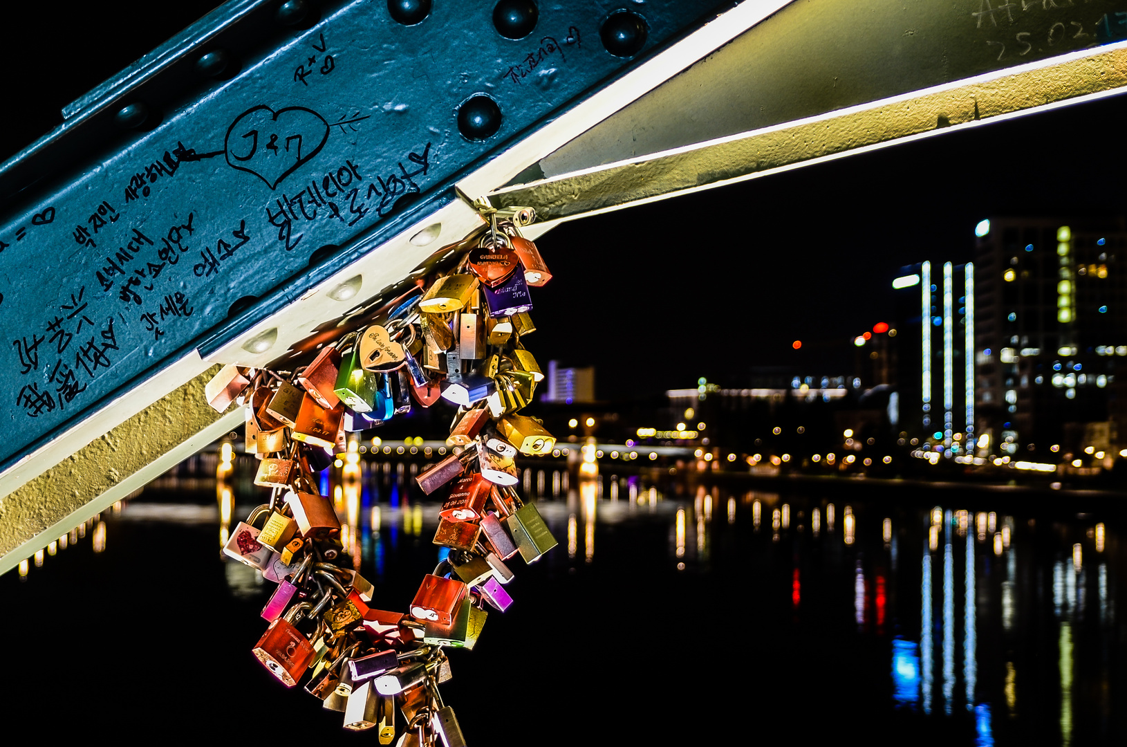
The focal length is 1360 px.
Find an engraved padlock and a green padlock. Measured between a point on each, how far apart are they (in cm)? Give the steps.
Engraved padlock: pixel (285, 647), depth ≈ 91.6 cm
Green padlock: pixel (356, 383), depth ≈ 87.5 cm
Difference in the image plane ≈ 18.6 cm
Depth difference = 91.6 - 87.5 = 4.1 cm
Distance = sqrt(difference in the image plane^2 + depth difference^2) = sqrt(18.6^2 + 4.1^2) = 19.0 cm
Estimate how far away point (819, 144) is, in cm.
89.5
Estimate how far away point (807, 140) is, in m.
0.899
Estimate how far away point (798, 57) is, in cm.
83.8
